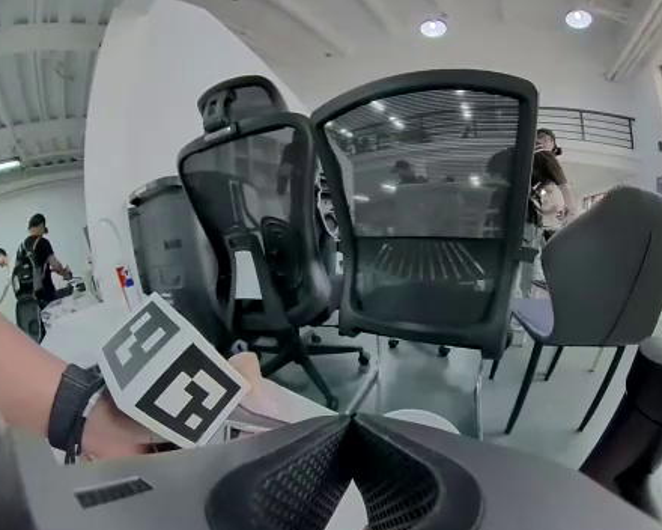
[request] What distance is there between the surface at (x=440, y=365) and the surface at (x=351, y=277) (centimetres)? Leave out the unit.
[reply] 76.2
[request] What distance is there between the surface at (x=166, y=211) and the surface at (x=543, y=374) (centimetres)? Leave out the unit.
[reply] 197.4
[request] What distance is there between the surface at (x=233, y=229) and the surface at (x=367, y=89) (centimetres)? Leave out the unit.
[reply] 56.0
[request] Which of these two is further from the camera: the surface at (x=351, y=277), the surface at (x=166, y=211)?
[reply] surface at (x=166, y=211)
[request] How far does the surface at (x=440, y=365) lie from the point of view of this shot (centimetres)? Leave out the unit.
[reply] 98.8
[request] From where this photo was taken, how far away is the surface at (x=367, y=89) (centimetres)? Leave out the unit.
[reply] 38.9
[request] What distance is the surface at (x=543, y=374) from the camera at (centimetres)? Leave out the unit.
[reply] 73.5
